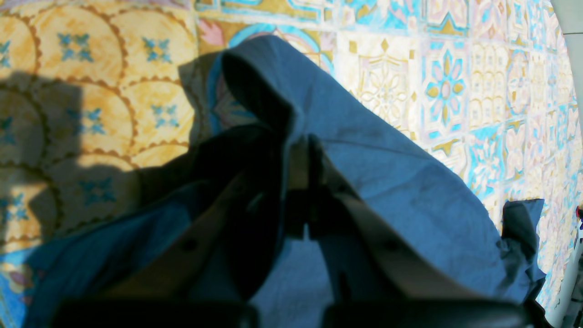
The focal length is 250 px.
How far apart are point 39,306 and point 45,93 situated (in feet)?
0.266

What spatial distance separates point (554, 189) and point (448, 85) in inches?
16.27

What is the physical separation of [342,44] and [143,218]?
0.493 feet

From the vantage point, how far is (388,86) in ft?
0.615

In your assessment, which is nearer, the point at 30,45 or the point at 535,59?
the point at 30,45

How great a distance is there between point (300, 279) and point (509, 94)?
0.344 meters

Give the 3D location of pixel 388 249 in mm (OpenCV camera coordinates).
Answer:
(24, 21, 63)

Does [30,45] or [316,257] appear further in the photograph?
[316,257]

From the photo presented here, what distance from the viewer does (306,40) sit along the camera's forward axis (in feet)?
0.481

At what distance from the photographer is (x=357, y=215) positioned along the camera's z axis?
74 mm

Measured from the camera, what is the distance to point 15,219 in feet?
0.292

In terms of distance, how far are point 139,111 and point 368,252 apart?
106 mm

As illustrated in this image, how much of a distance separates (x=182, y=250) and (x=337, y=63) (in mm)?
143

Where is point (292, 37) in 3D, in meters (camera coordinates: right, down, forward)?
(-0.002, -0.074, 0.142)

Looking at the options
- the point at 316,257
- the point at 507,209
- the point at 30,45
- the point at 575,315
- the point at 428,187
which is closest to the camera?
the point at 30,45

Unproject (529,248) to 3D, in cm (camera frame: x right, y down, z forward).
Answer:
(31.7, 11.2, 33.0)

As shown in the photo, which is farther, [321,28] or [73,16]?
[321,28]

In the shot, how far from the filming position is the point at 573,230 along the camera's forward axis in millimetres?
564

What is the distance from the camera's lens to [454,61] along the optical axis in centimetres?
23.2

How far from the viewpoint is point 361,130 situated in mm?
163

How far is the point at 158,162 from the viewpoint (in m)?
0.111

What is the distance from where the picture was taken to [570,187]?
0.512 meters

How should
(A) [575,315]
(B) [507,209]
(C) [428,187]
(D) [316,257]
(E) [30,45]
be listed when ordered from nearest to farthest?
1. (E) [30,45]
2. (D) [316,257]
3. (C) [428,187]
4. (B) [507,209]
5. (A) [575,315]
